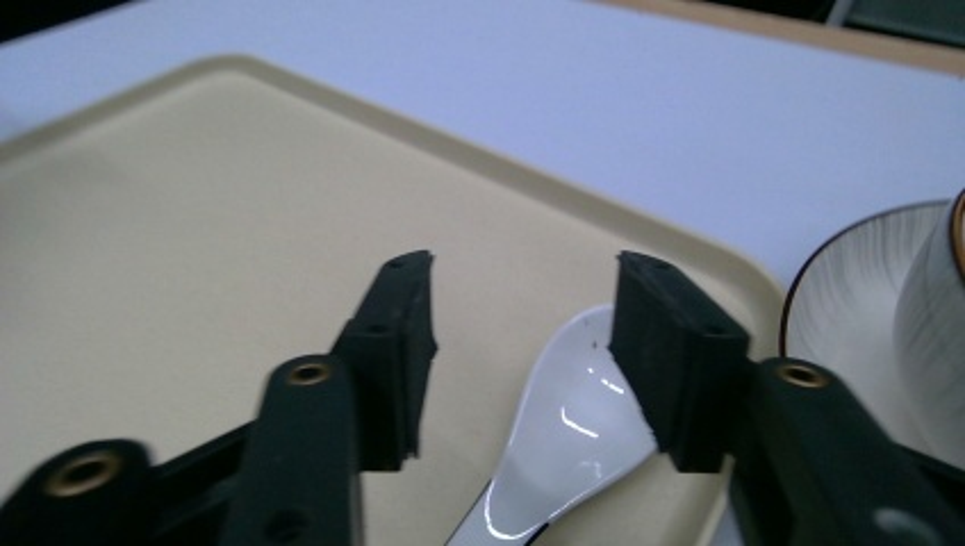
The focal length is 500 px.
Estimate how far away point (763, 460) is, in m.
0.065
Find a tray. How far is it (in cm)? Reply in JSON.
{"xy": [212, 203], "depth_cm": 24.0}
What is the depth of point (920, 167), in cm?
23.5
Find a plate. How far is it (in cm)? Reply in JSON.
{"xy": [843, 299], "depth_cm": 16.4}
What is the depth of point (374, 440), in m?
0.075
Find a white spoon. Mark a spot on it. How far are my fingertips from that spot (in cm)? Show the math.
Where the fingertips would meet: pixel (520, 301), depth ≈ 11.2 cm
White spoon: pixel (581, 437), depth ≈ 15.2 cm
Forward = object depth - fingertip depth = 15.2 - 11.2 = 4.0 cm
Right of the fingertips ≈ 2.2 cm
Down from the fingertips ≈ 4.4 cm
Straight-line distance = sqrt(forward^2 + right^2 + down^2) = sqrt(4.0^2 + 2.2^2 + 4.4^2) = 6.3 cm
